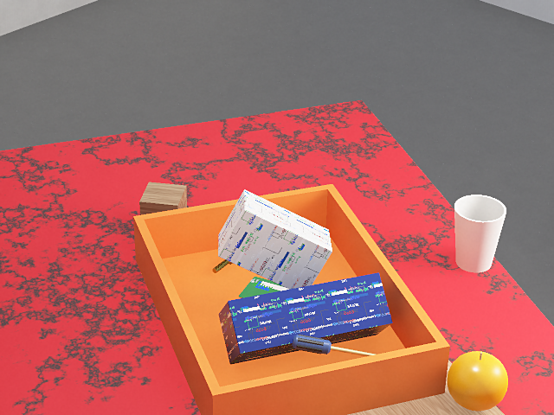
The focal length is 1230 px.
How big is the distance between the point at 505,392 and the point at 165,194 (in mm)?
599

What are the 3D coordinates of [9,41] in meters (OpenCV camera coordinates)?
(-0.982, -0.608, 4.499)

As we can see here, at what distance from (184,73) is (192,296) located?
269.0 cm

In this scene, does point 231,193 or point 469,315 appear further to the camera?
point 231,193

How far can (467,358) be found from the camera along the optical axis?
4.876 feet

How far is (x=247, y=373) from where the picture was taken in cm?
155.3

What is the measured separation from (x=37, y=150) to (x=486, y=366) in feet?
2.965

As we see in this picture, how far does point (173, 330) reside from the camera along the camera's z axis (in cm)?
157.4

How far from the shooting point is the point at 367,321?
5.100 ft

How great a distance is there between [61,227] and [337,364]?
56.8 cm

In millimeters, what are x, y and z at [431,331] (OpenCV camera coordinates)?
(191, 153, 1515)

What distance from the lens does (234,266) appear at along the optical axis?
175.2 cm

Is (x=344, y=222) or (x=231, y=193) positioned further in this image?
(x=231, y=193)

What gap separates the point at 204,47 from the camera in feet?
14.705

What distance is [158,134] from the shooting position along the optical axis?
82.13 inches

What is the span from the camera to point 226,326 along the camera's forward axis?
1.552m

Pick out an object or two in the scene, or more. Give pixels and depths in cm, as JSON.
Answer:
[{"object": "box", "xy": [273, 242], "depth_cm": 157.7}]
